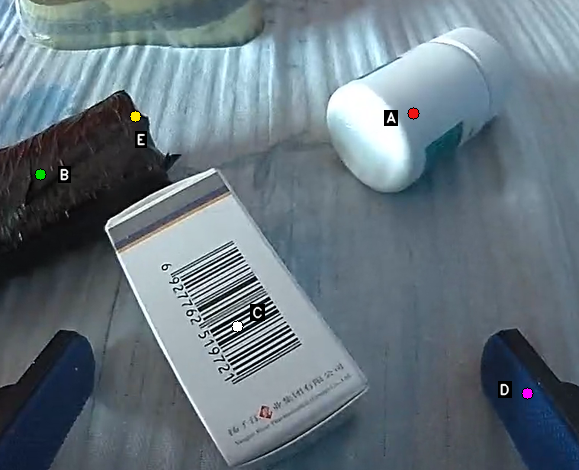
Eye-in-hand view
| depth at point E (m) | 0.118 |
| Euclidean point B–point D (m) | 0.128 |
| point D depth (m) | 0.085 |
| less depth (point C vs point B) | point C |
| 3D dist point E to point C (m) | 0.066 |
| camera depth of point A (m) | 0.117 |
